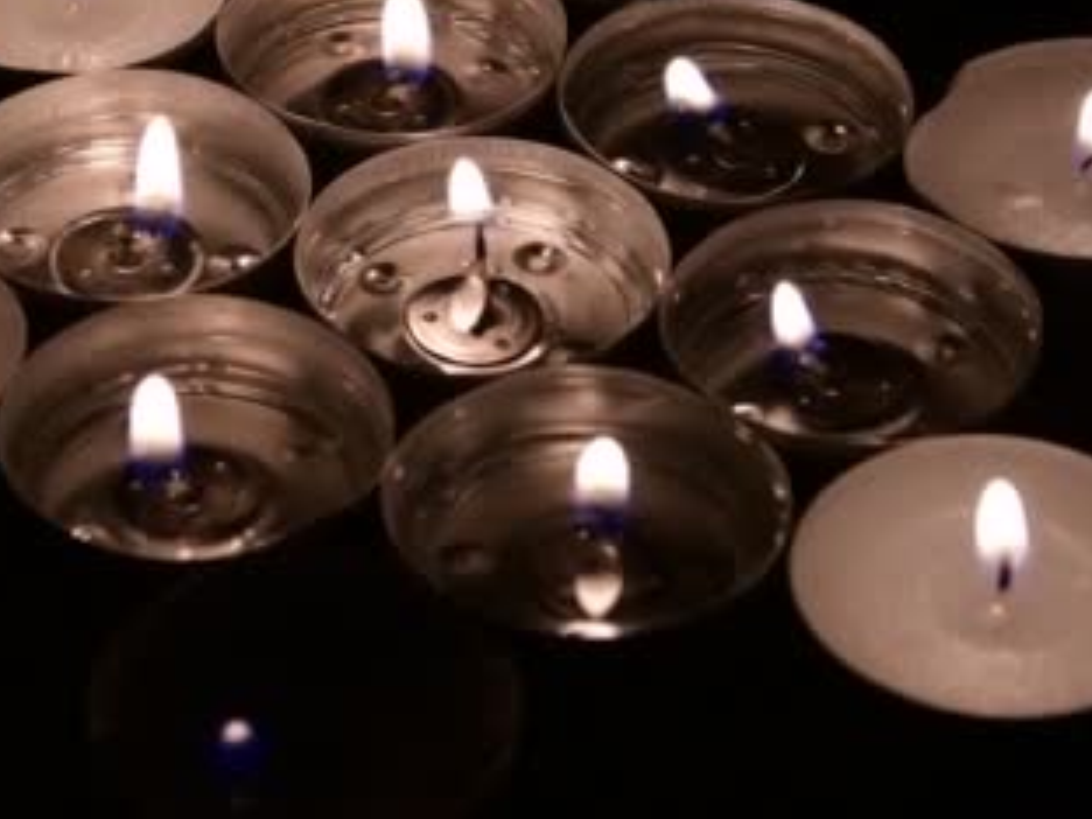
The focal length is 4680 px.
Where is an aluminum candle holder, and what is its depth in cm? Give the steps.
Pixel: (586, 502)
Edge pixels: (383, 495), (789, 509)
Size in pixels = sqrt((789 - 383)^2 + (509 - 495)^2) = 406 px
Actual size: about 3.8 cm
Depth = focal length * actual size / size in pixels = 4680 * 3.8 / 406 = 43.8 cm
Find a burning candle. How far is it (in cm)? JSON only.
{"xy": [999, 575], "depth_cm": 42.7}
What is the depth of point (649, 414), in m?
0.442
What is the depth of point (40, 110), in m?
0.473
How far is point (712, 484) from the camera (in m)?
0.439
